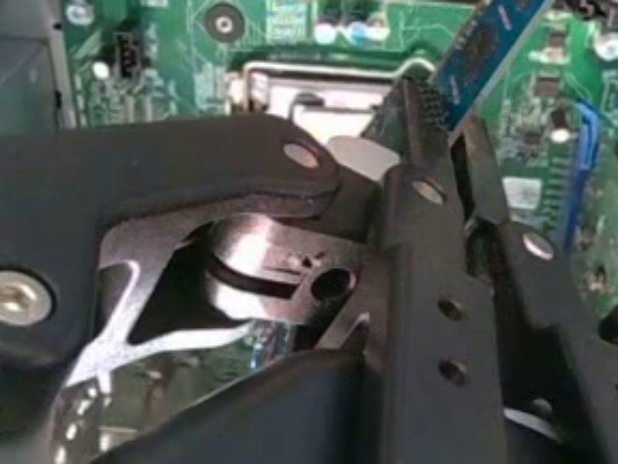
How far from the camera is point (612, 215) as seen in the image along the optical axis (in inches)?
8.86

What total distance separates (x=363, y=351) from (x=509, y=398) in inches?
0.94

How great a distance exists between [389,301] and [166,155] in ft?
0.106

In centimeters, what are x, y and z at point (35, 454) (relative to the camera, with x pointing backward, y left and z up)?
(-7.7, 2.4, -1.9)

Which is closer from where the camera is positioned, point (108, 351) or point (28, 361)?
point (28, 361)

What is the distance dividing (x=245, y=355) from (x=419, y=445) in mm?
254

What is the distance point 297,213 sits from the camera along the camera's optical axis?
0.388 feet

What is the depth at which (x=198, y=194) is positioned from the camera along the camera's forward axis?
3.97 inches

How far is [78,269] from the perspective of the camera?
0.082m

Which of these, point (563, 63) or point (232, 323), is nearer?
point (232, 323)

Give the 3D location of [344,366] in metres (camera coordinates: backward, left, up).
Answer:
(-0.091, -0.004, -0.014)

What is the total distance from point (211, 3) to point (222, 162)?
0.506 feet

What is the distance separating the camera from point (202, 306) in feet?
0.377

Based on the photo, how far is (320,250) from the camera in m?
0.122

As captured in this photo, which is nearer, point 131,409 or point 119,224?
point 119,224

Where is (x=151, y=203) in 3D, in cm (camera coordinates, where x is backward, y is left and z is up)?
(-9.5, 1.7, 0.3)

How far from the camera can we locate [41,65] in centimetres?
27.0

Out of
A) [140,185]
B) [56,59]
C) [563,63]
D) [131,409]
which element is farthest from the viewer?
[131,409]

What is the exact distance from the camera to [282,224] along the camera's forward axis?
0.116 metres

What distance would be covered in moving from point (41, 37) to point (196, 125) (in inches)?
7.15

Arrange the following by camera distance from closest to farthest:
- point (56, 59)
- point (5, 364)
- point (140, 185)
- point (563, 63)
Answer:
point (5, 364) < point (140, 185) < point (563, 63) < point (56, 59)

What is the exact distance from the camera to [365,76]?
9.93 inches

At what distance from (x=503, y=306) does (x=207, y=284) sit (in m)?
0.040
